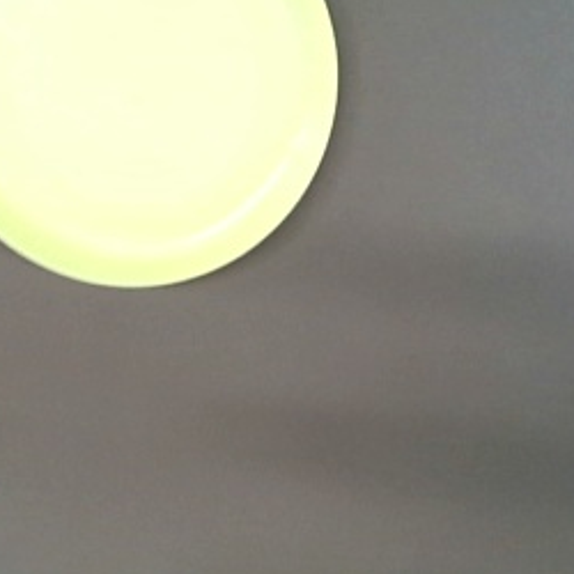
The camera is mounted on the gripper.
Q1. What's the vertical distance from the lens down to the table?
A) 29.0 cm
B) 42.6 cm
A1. B) 42.6 cm

